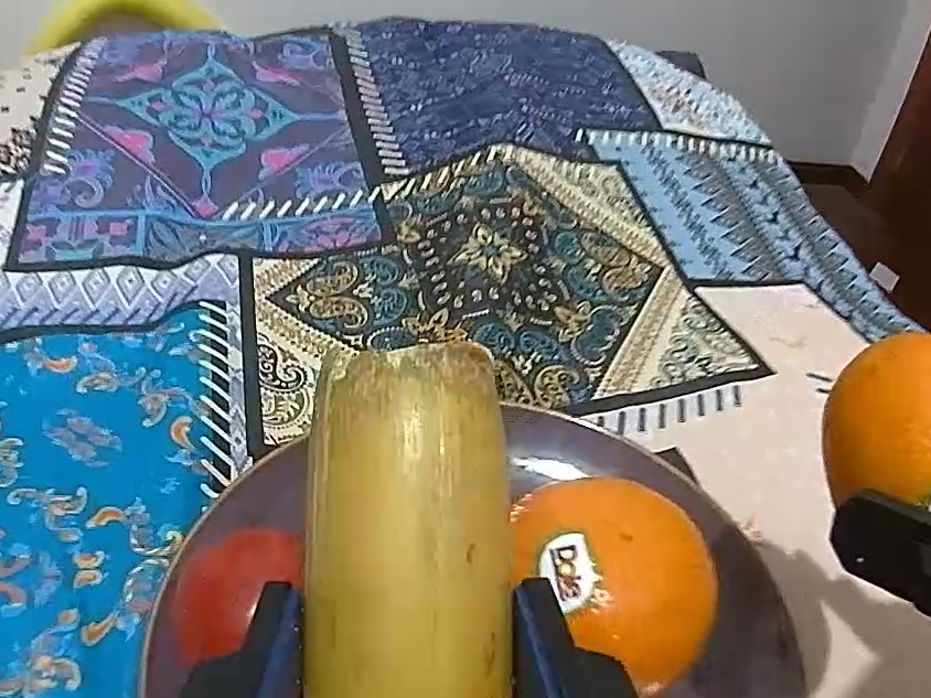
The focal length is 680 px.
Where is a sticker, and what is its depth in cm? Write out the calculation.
Pixel: (577, 573)
Edge pixels: (552, 537), (586, 604)
Span in pixels = √((586 - 552)² + (604 - 537)²) = 75 px
Real span ≈ 1.8 cm
Depth = focal length × real span / span in pixels = 680 × 1.8 / 75 = 16.3 cm
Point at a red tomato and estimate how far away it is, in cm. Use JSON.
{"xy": [222, 579], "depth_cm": 15.9}
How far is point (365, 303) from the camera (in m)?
0.311
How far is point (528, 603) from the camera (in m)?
0.108
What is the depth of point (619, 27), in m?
1.233
